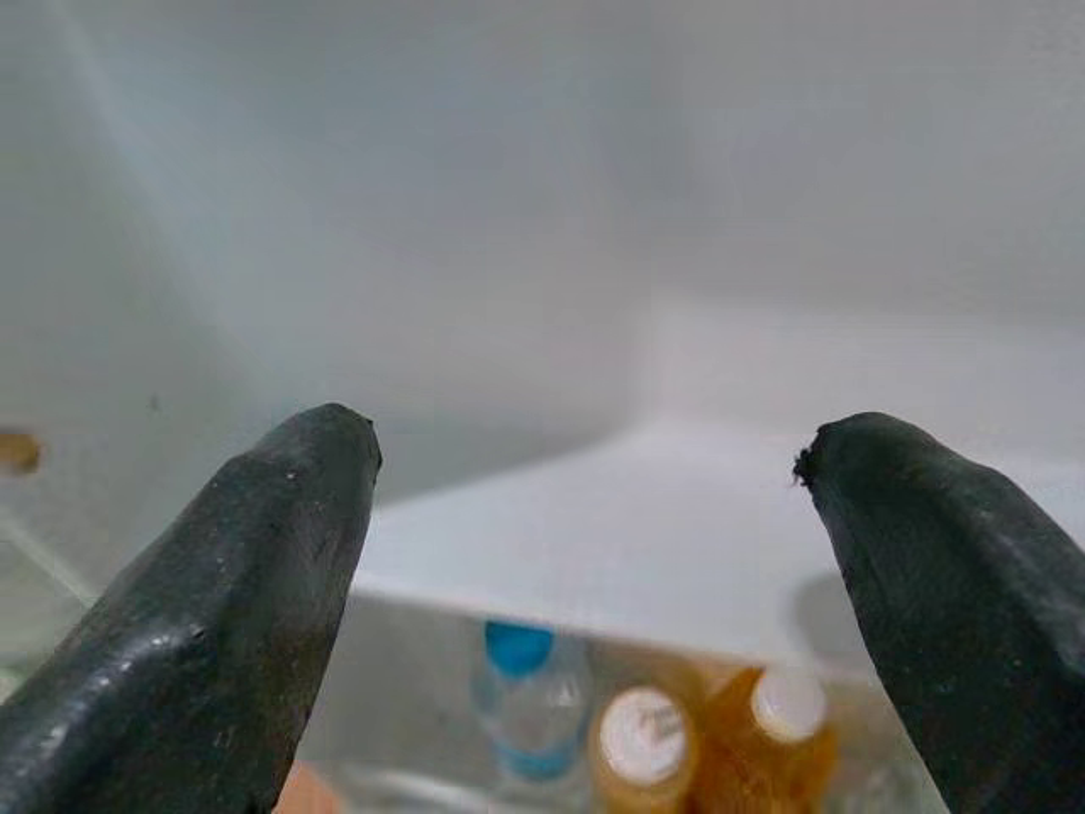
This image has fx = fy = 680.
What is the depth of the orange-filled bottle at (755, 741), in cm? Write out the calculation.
True size: about 6.0 cm
Edges: (702, 741), (834, 741)
Size in the image = 834 - 702 = 132 px
Distance = focal length * true size / size in the image = 680 * 6.0 / 132 = 30.9 cm
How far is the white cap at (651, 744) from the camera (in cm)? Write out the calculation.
True size: about 4.1 cm
Edges: (610, 703), (676, 769)
Size in the image = sqrt((676 - 610)^2 + (769 - 703)^2) = 93 px
Distance = focal length * true size / size in the image = 680 * 4.1 / 93 = 30.0 cm
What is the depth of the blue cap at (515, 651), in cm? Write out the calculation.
True size: about 2.8 cm
Edges: (487, 647), (547, 656)
Size in the image = sqrt((547 - 487)^2 + (656 - 647)^2) = 61 px
Distance = focal length * true size / size in the image = 680 * 2.8 / 61 = 31.2 cm
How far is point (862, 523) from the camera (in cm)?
8.6
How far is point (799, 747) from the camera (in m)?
0.300
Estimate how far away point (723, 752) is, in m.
0.318
